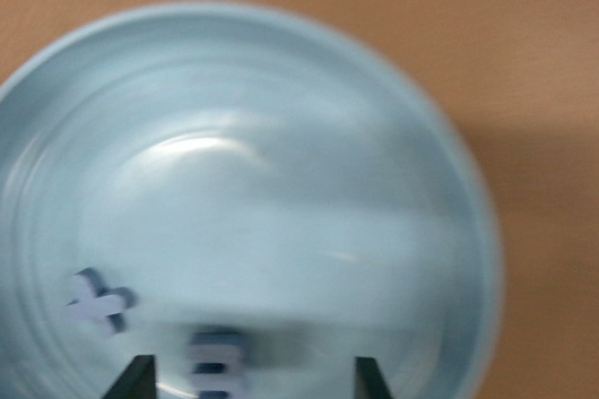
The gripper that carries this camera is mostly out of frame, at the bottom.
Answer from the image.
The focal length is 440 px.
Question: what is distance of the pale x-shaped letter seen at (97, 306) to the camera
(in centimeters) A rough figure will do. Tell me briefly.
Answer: About 18 cm from the camera.

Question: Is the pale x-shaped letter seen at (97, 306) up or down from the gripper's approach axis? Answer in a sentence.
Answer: In gripper coordinates, pointing straight at the pale x-shaped letter seen at (97, 306) requires the gripper to move up.

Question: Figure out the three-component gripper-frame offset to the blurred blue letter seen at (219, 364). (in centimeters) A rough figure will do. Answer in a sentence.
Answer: The fingertips need to go 2 cm left, 0 cm up and 2 cm forward.

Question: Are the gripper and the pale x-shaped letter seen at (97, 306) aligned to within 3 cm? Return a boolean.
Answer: False

